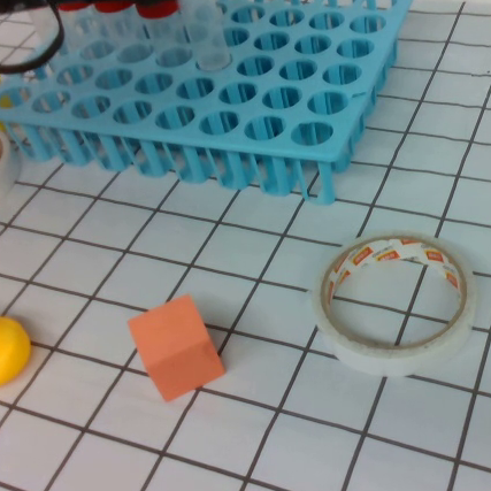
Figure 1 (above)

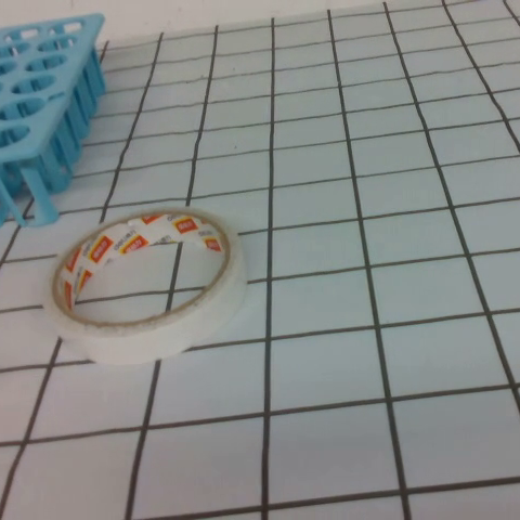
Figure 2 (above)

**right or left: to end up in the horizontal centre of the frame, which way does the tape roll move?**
right

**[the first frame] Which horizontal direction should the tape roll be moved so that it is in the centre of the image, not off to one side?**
left

